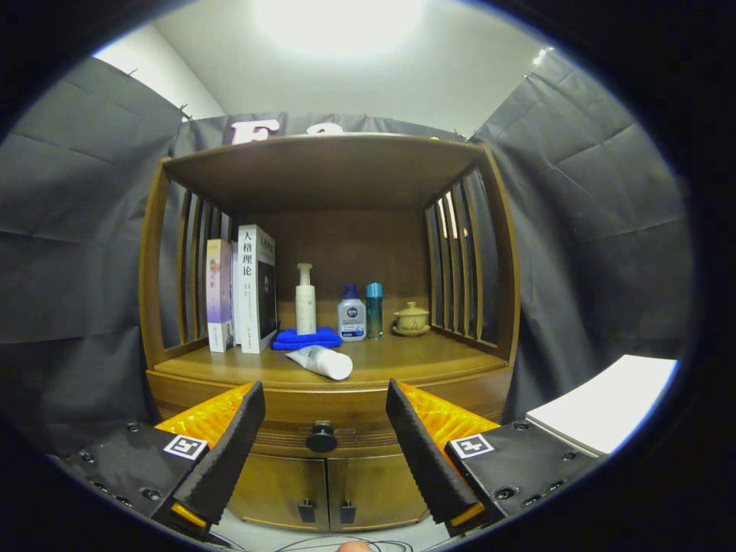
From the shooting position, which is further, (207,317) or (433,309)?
(433,309)

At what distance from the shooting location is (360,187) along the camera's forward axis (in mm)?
515

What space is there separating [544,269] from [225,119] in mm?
1942

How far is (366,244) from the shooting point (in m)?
0.656

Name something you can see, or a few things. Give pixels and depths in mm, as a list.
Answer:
- white tube (323,362): 295 mm
- lidded cup (412,319): 550 mm
- countertop (415,359): 382 mm
- drawer knob (321,437): 225 mm

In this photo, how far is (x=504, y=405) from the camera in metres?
0.301

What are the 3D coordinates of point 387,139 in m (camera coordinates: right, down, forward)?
(0.039, -0.245, 0.338)

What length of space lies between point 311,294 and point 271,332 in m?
0.129

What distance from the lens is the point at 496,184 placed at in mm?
348

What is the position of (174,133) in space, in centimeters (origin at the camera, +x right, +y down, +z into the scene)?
(-97.3, -91.3, 81.1)

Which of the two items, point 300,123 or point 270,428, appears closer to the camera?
point 270,428

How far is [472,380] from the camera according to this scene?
0.297 meters

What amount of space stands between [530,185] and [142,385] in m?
2.075

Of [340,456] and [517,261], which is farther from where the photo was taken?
[517,261]

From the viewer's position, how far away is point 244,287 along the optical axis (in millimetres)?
405

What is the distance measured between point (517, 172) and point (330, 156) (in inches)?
53.22

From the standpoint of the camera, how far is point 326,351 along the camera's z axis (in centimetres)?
31.3

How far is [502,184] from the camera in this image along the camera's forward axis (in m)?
0.346
